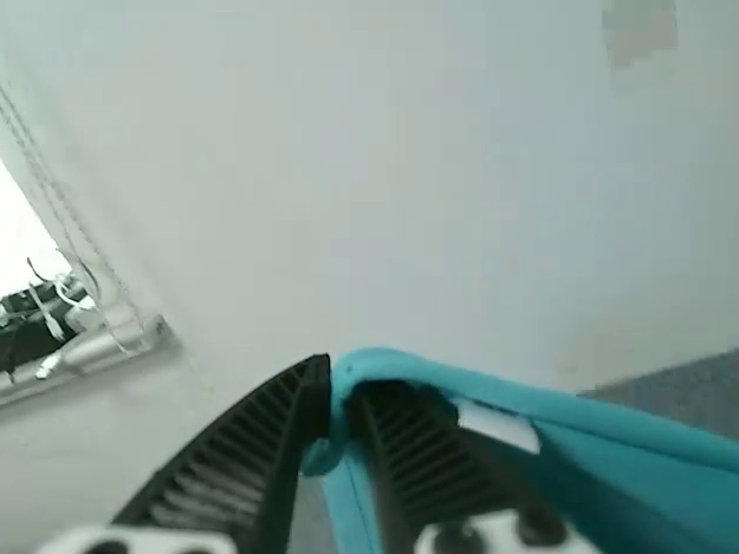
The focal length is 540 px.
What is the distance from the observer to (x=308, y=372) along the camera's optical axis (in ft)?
0.403

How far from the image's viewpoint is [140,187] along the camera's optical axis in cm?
46.8

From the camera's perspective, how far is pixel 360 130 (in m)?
0.467

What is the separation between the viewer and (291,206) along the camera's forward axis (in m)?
0.486

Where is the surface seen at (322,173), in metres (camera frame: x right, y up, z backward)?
(-0.042, 0.093, -0.478)

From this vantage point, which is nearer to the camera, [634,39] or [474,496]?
[474,496]

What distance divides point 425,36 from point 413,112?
0.061m

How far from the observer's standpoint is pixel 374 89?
45.6 centimetres

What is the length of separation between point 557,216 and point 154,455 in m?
0.504

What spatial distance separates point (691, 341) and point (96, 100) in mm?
627

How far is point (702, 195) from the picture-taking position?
20.74 inches

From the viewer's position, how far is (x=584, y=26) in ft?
1.503

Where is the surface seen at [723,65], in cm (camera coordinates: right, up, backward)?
(30.8, 18.5, -47.4)

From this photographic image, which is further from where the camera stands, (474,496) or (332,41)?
(332,41)

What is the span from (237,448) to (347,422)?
0.033 m

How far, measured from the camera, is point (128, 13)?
1.366 ft

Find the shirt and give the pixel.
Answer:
(604, 455)
